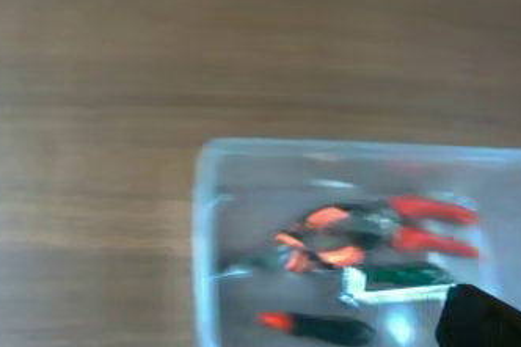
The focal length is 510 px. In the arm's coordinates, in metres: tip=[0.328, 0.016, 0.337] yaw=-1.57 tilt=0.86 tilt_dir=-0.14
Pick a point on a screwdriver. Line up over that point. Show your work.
Screwdriver: at (339, 330)
Going straight down, the gripper lands at: (132, 331)
Error right in the image ≈ 0.177 m
Error up in the image ≈ 0.002 m
Image right, in the arm's axes = (cos(yaw), sin(yaw)) = (cos(-1.57), sin(-1.57)) = (0.001, -1.000)
Image up, in the arm's axes = (-sin(yaw), cos(yaw)) = (1.000, 0.001)
Move = error right · image right + error up · image up = 0.177 · (0.001, -1.000) + 0.002 · (1.000, 0.001) = (0.002, -0.177) m
Goal = tip + move = (0.328, 0.016) + (0.002, -0.177) = (0.330, -0.161) m
Distance to move = √(0.002² + (-0.177)²) = 0.177 m
Lined up already (within 0.02 m)? 0.177 ≥ 0.02, so no
